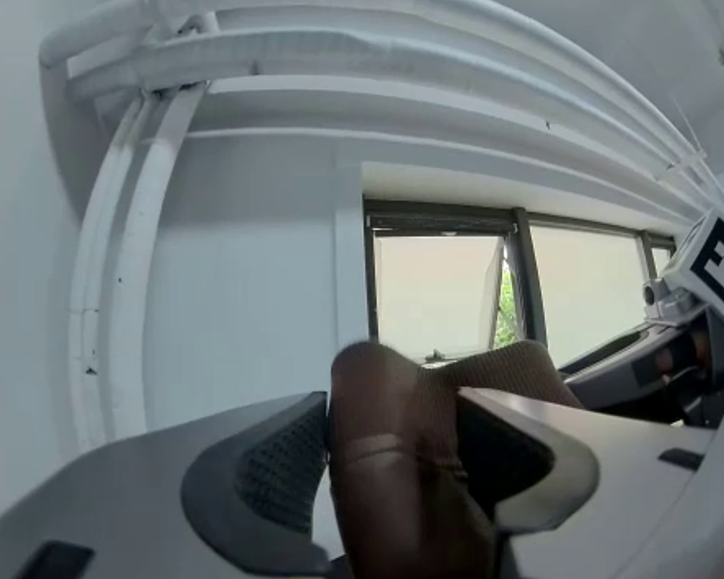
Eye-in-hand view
Query: I need the actual distance from the point at x=468, y=128 to the point at x=553, y=260, not the on-screen one.
Result: 0.970 m
Query: Depth to the point at x=553, y=260, please.
Result: 1.251 m
Query: Looking at this photo, what's the depth of the point at x=289, y=284?
Result: 0.769 m
Query: what is distance of the point at x=260, y=380 to the camera
Result: 0.718 m
Query: 0.4 m — is the point at x=269, y=284 closer than that to the camera?
Result: no
Query: How much distance separates the camera from the point at x=266, y=110?
Result: 0.826 m
Query: What's the distance from my viewpoint to the point at x=299, y=145?
Result: 0.844 m
Query: the camera and the point at x=468, y=128 less than 2 m apart?
Result: yes
